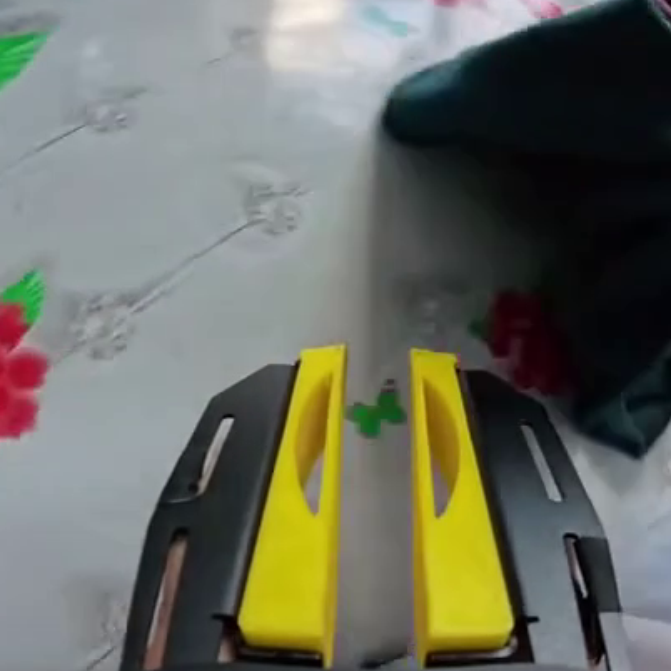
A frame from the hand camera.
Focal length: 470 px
Input: Can you tell how far the point at (44,548) is from the camera, in mm? Roughly is fine.
Output: 227 mm
Input: Can you tell how far the point at (529,304) is from the camera, in mm? Roughly is fine.
Output: 390 mm
Input: Can you tell how far the point at (257,79) is from the camera, in mm? Roughly is fine.
Output: 368 mm
Input: Can you tell how far the point at (184,90) is from the camera, in mm? Roughly is fine.
Output: 343 mm
Input: Can you tell how far the point at (127,149) is from the camera, in mm? Roughly is fine.
Output: 315 mm
Input: Can you tell how far the point at (403,82) is from the camera, in mm? Roughly is fine.
Output: 402 mm
Input: Distance of the point at (44,548) relative to the point at (257,79), in mm? Roughly is fine.
Output: 379 mm
Input: What's the depth to the point at (85,458), in mm? Roughly is fine.
Output: 252 mm
